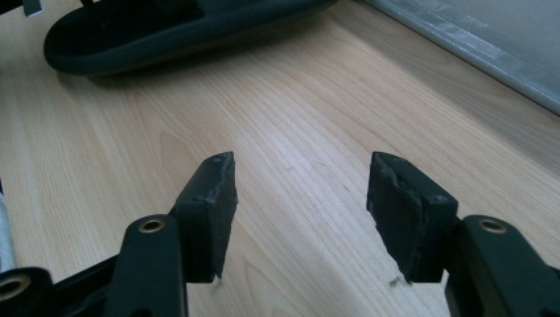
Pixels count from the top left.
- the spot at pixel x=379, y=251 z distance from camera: 169 mm.
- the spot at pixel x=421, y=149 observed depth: 199 mm.
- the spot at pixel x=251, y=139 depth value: 220 mm.
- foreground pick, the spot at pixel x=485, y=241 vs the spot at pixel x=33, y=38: The spot at pixel x=485, y=241.
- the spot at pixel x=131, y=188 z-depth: 212 mm.
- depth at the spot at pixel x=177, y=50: 243 mm.
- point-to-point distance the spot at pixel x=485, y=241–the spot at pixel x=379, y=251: 114 mm.
